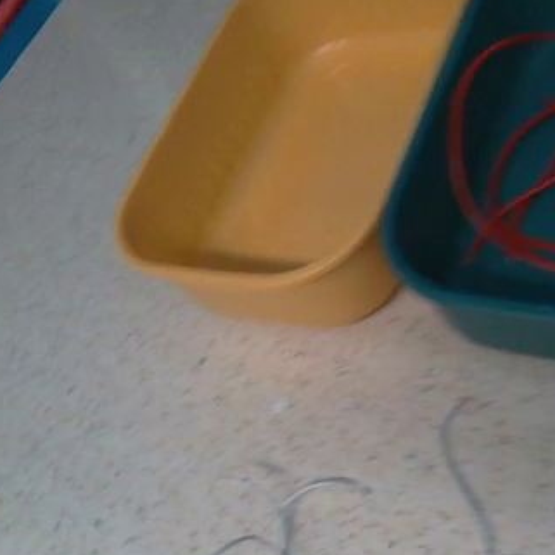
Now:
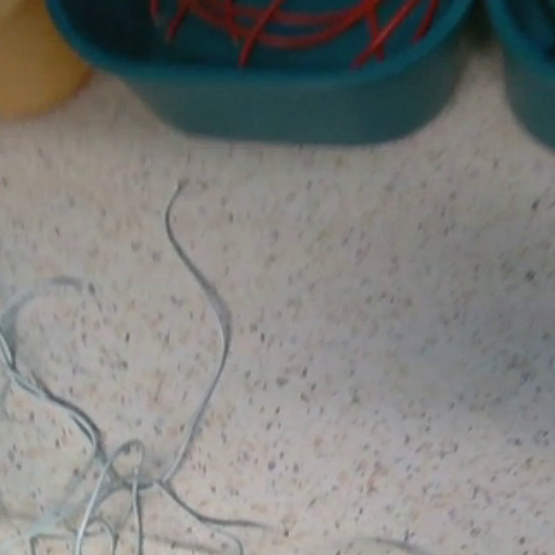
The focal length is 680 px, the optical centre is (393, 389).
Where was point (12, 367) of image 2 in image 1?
[285, 554]
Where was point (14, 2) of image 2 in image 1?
[349, 249]
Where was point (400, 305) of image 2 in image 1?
out of view
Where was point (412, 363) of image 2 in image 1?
out of view
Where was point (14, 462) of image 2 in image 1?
out of view
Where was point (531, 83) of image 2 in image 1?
out of view
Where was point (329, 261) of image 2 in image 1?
out of view
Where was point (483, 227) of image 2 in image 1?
out of view
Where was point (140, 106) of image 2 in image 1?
[430, 326]
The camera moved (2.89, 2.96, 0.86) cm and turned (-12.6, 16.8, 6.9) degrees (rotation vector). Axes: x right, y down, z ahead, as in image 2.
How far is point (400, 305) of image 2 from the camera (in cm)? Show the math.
In image 1: out of view, so can't triangulate
Estimated depth: about 28.0 cm
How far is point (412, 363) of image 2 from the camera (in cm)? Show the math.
In image 1: out of view, so can't triangulate
Estimated depth: about 27.5 cm
